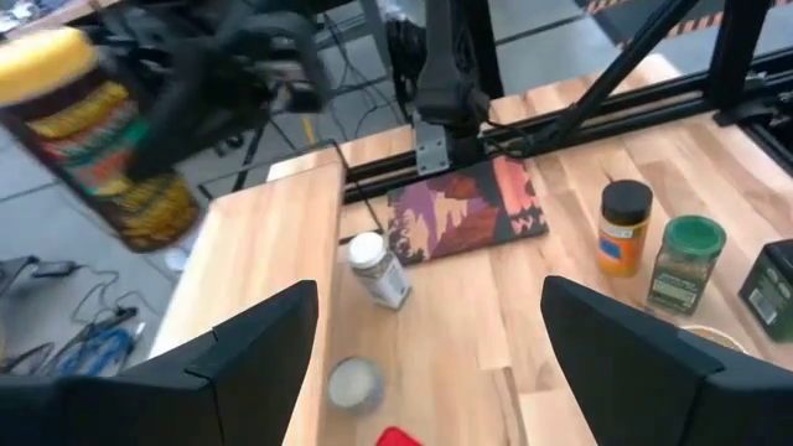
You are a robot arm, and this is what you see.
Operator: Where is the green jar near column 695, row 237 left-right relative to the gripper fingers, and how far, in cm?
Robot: 24.5 cm to the right, roughly.
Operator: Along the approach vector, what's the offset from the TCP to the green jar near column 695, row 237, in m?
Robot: About 0.225 m along the axis.
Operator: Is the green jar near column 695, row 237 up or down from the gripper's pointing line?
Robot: Go down.
